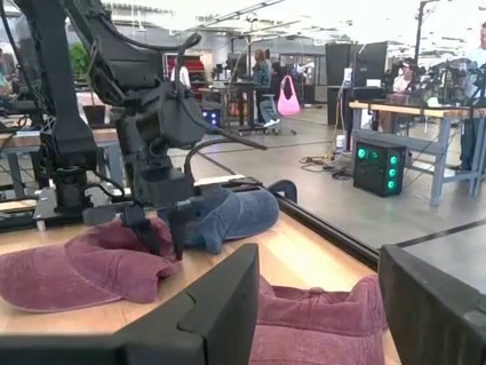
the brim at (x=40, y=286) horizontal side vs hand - Left.
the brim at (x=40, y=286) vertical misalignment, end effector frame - Down by 17.3 cm.
